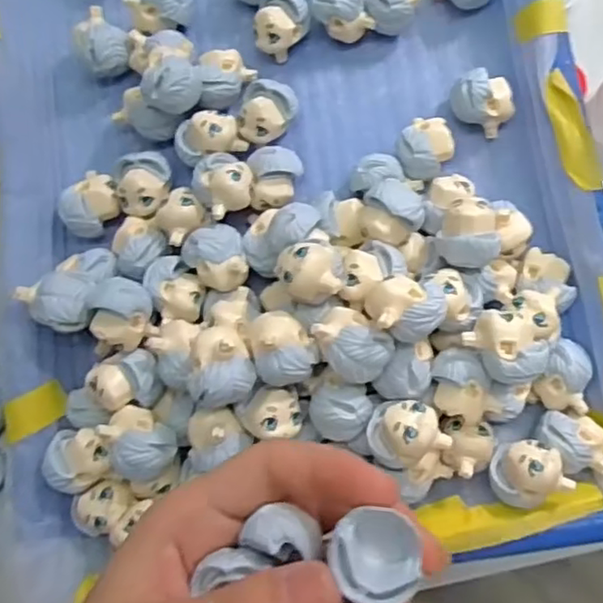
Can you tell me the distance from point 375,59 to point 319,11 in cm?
3.4

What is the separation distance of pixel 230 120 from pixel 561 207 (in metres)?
0.144

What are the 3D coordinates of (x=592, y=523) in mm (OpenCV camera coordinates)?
(109, 81, 246)

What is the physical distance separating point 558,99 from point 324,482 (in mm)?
178

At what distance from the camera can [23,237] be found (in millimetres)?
272

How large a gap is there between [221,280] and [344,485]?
0.356 feet

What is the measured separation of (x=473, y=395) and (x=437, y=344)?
2.9 centimetres

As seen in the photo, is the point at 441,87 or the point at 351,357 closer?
the point at 351,357

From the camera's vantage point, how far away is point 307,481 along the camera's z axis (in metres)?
0.185

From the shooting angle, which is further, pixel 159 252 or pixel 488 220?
pixel 159 252

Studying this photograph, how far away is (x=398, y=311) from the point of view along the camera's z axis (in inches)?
8.71

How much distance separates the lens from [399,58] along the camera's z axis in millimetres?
286

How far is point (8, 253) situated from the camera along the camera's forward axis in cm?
27.0

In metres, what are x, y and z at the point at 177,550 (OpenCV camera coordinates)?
(-0.035, 0.070, 0.196)

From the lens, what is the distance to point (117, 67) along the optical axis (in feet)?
0.941

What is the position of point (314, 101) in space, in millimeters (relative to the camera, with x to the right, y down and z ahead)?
(6, -92, 286)

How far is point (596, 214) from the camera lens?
24.7 cm

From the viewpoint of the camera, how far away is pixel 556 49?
254 mm

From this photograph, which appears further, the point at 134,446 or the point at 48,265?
the point at 48,265

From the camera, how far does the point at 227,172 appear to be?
0.258 metres

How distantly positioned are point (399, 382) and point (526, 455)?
54 millimetres
